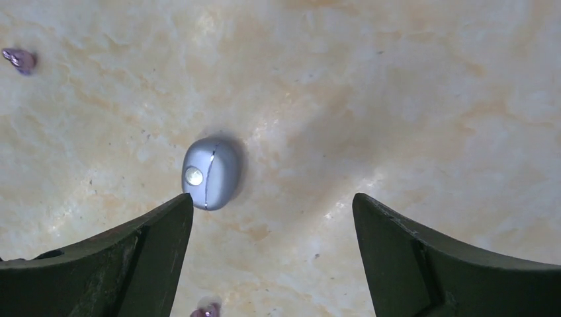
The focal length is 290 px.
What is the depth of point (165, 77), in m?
0.255
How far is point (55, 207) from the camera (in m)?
0.313
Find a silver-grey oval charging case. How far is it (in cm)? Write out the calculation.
Location: (211, 172)
Edges: (204, 209), (217, 137)
Apparent size = sqrt((217 - 204)^2 + (209 - 137)^2) = 73 px
Physical size: about 6.3 cm
Distance = focal length * physical size / apparent size = 290 * 6.3 / 73 = 25.0 cm
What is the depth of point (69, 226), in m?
0.315
